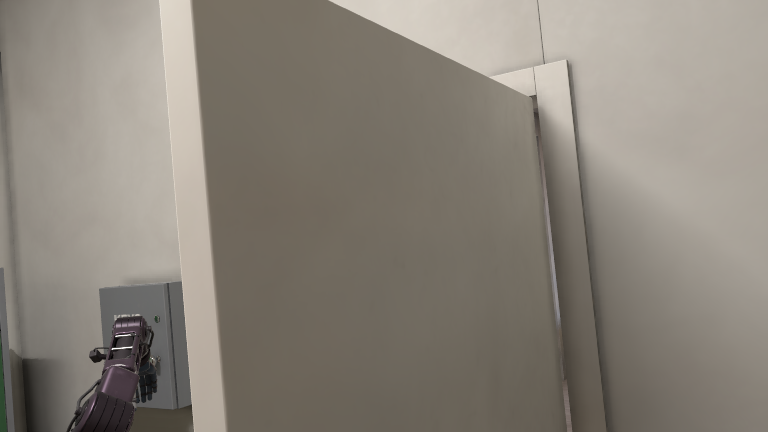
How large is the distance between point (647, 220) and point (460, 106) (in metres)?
0.494

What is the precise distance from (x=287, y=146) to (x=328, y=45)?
0.148 meters

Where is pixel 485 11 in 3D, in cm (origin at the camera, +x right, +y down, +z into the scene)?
(22.2, -44.8, 144.5)

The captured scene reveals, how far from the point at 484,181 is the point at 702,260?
0.469 metres

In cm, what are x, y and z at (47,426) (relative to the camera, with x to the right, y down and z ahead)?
(-119.7, 74.9, 234.6)

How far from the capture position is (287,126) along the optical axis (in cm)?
64.0

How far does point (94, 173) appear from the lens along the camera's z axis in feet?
7.167

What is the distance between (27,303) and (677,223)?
86.88 inches

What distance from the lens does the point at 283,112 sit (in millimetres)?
637

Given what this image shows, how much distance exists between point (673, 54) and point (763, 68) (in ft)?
0.504

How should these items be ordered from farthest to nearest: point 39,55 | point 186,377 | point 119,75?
point 39,55, point 119,75, point 186,377

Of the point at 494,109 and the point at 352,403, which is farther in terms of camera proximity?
the point at 494,109

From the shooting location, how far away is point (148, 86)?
203.7 centimetres

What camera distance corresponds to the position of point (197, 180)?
0.545m

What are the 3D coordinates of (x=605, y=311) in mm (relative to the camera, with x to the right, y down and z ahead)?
(442, 191, 1317)

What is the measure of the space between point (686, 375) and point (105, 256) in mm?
1751

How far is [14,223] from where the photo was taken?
2.442m

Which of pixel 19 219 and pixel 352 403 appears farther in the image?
pixel 19 219

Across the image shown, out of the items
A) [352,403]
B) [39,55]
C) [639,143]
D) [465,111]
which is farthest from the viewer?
[39,55]

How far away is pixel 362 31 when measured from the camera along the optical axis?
30.95 inches

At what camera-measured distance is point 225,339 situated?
53.9 centimetres

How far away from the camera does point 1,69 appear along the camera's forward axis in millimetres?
2476

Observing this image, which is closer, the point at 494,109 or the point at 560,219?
the point at 494,109
